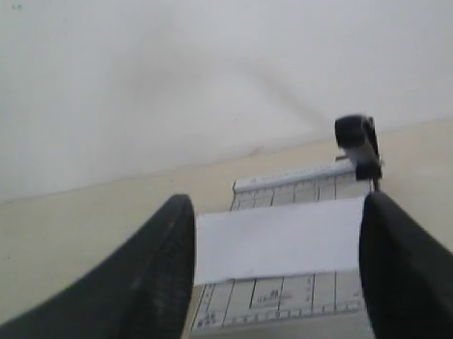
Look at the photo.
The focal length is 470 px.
**How far above or below the gripper's pointing line does the paper near (276, 243) sit in the in-hand camera?**
down 0.248 m

**How much approach distance remains between the fingertips and the paper near (276, 243)?**
roughly 0.318 m

